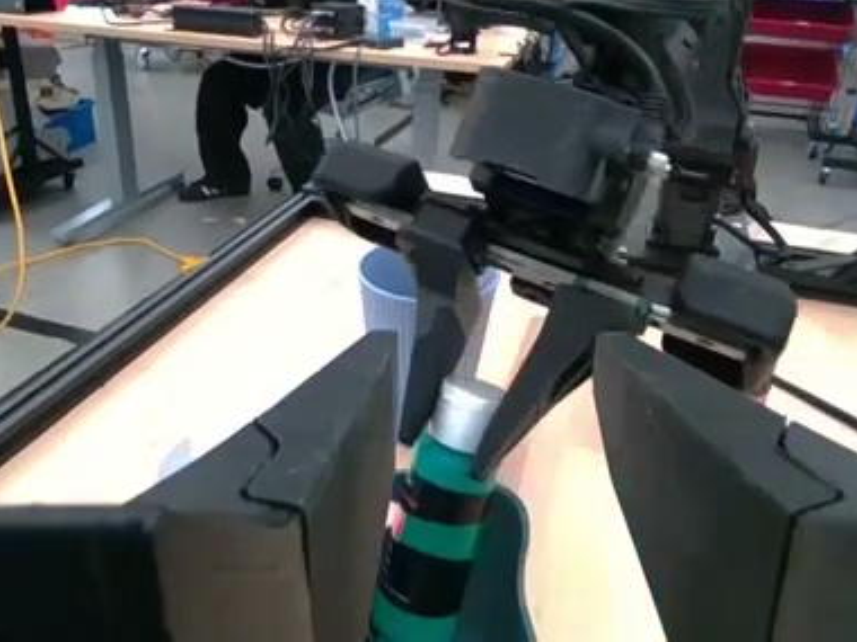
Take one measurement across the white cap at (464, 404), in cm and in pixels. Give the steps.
Actual size ≈ 2.6 cm
Opposite edges: (445, 444), (477, 380)
Apparent size = √((477 - 445)² + (444 - 380)²) = 72 px
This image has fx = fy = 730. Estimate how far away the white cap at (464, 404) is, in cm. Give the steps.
Depth = focal length · actual size / apparent size = 730 · 2.6 / 72 = 26.4 cm
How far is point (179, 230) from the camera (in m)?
2.778
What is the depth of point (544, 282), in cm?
28.8
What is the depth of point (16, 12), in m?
2.307
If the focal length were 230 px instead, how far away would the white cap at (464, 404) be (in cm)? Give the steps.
Depth = focal length · actual size / apparent size = 230 · 2.6 / 72 = 8.3 cm
